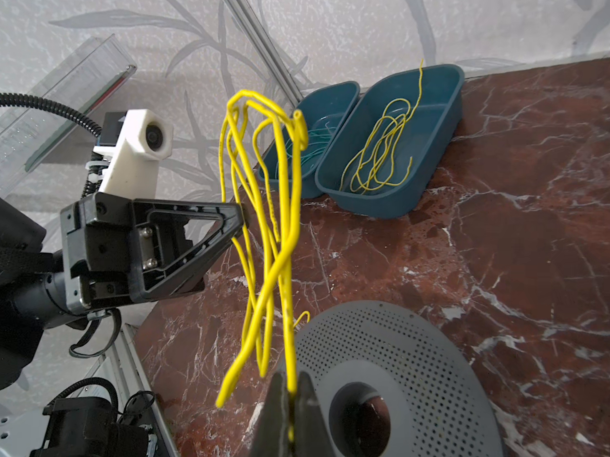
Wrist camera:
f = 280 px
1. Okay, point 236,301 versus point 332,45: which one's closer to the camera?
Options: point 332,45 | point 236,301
point 236,301
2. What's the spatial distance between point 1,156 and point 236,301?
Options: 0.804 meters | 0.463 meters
0.463 meters
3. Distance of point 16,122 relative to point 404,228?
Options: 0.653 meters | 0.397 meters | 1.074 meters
0.653 meters
